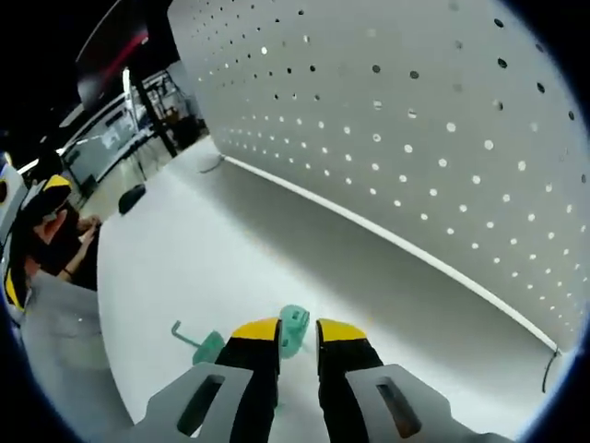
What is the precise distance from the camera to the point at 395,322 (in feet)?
0.43

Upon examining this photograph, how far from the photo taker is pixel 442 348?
0.343 feet

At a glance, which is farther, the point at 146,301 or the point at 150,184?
the point at 150,184

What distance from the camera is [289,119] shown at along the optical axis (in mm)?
170

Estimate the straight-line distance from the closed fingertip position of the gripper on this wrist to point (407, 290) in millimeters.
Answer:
86

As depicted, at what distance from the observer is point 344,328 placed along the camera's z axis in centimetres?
9.2

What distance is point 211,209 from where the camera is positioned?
0.27 m

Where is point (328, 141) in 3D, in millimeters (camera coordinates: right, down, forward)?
(26, -76, 157)

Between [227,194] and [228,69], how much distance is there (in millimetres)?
184

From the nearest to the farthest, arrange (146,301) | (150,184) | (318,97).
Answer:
(318,97), (146,301), (150,184)

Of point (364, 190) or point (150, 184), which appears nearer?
point (364, 190)

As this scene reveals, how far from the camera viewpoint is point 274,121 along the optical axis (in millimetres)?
186

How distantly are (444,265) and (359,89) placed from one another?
165mm

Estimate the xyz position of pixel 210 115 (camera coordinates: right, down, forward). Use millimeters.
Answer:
(-157, -202, 281)

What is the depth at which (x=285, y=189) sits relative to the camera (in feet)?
0.86

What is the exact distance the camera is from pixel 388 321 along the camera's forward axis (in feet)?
0.44

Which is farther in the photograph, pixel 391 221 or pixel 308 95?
pixel 391 221

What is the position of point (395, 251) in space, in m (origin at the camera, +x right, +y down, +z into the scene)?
(0.095, 0.022, 0.173)

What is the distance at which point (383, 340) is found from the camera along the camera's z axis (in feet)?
0.41

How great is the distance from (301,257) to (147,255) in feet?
0.81

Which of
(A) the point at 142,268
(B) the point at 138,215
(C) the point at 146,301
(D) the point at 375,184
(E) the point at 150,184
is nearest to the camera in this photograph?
(D) the point at 375,184

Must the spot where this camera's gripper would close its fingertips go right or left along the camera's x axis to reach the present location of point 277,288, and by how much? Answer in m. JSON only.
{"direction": "left", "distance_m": 0.030}

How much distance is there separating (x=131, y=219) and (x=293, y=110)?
41.7 cm

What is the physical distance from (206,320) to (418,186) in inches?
8.59

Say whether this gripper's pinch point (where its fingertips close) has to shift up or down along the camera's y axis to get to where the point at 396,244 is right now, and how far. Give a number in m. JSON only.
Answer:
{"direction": "up", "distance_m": 0.040}

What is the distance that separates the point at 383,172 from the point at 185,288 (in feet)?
0.75

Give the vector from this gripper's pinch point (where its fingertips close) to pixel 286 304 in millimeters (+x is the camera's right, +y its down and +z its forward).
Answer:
(-22, 11, 35)
